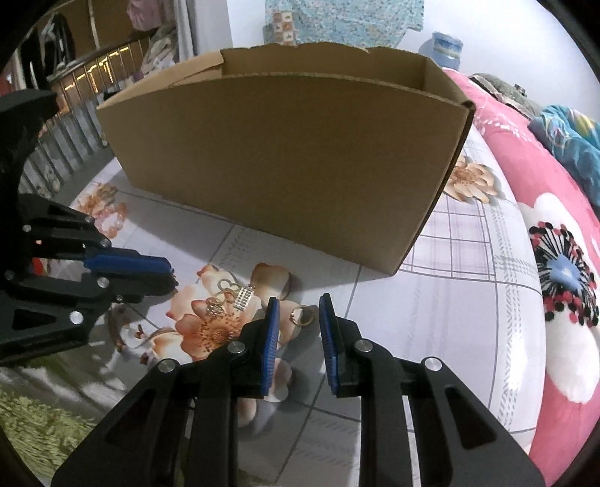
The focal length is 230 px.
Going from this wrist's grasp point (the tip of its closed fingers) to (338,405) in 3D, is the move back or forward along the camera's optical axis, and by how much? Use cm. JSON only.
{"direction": "back", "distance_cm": 3.0}

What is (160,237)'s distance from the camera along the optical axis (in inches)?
6.82

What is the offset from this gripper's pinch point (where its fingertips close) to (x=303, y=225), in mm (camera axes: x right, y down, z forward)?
(3, -50, 10)

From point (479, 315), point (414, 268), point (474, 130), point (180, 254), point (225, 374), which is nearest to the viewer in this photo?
point (225, 374)

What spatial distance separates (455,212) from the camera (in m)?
0.159

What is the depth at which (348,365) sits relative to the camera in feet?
0.236

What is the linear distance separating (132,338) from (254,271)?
103mm

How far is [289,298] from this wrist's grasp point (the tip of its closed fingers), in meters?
0.012

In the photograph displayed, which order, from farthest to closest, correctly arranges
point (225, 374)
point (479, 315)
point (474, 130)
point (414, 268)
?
point (474, 130) > point (414, 268) > point (479, 315) > point (225, 374)

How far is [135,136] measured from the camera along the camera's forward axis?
13.5 centimetres

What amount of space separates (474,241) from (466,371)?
0.096m

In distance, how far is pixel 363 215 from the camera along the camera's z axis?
0.361 ft

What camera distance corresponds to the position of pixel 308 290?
0.140 metres

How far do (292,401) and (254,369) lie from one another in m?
0.051

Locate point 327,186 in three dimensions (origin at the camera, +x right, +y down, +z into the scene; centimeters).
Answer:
(1.4, -2.9, 10.5)

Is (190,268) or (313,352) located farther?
(190,268)

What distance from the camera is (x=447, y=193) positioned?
17.5 centimetres

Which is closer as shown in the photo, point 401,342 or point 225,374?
point 225,374

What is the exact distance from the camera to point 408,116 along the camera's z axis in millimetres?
61

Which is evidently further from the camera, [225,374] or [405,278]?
[405,278]

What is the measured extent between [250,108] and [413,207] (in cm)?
8.2

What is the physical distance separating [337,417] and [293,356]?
4.3 cm

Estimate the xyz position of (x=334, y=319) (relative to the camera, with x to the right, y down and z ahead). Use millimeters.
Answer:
(16, 31, 97)

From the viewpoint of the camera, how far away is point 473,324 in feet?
0.339

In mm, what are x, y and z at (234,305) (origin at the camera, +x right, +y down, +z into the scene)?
(-39, 36, 136)

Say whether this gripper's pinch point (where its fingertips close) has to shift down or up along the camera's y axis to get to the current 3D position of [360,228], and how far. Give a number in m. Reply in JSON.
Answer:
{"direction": "up", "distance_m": 0.047}

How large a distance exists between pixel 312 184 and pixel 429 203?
0.181 feet
